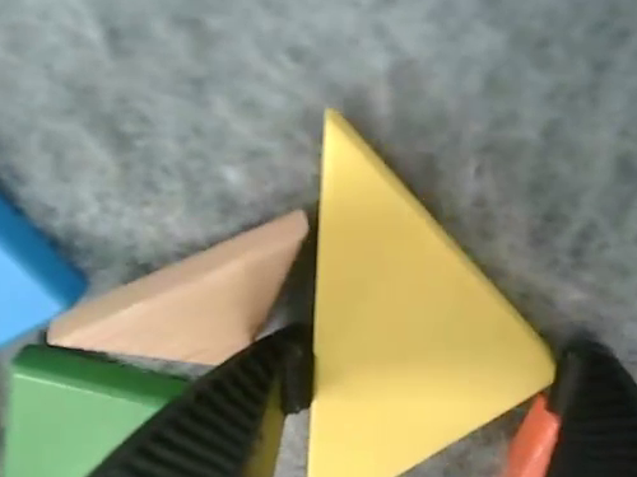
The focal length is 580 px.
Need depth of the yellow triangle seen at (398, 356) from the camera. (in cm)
10.6 centimeters.
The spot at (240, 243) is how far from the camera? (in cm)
9.9 centimeters.
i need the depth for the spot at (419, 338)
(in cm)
10.4 centimeters.
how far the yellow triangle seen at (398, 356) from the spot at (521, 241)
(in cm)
3.1 centimeters.
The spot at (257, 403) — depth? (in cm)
9.5 centimeters.
